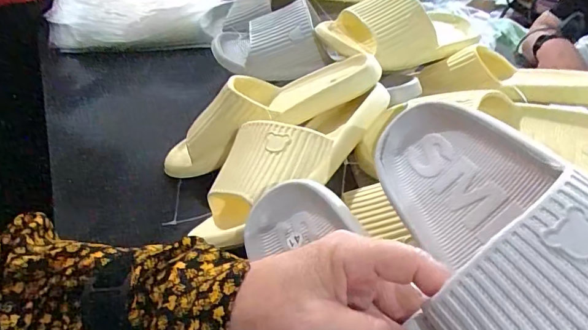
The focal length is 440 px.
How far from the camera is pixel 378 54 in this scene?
1.860 ft

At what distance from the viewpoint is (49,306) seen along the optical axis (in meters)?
0.283

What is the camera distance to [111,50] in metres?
0.798

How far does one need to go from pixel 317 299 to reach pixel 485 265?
0.257 feet

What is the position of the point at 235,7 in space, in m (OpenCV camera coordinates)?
(-0.094, -0.256, 0.716)

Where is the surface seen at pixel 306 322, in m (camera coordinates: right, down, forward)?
(0.006, 0.073, 0.206)

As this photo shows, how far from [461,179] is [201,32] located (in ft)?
1.848

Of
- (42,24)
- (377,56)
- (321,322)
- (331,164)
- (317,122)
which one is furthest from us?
(42,24)

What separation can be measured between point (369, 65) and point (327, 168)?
0.467 feet

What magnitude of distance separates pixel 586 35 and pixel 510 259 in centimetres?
105.8

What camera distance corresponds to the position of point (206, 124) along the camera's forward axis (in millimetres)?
496

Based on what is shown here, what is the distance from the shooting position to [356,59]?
51.7cm

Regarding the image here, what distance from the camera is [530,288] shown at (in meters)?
0.190

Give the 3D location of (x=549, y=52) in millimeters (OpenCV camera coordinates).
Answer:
(491, -217, 852)

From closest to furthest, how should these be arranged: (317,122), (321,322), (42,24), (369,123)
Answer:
1. (321,322)
2. (369,123)
3. (317,122)
4. (42,24)

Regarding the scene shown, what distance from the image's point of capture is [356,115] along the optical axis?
1.453 ft

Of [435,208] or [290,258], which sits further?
[435,208]

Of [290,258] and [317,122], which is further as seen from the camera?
[317,122]

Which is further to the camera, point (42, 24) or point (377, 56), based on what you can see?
point (42, 24)

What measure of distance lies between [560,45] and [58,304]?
3.002 ft

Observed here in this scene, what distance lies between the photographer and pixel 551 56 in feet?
2.813

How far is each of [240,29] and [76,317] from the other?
480 mm

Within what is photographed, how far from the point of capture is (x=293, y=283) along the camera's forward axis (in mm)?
218
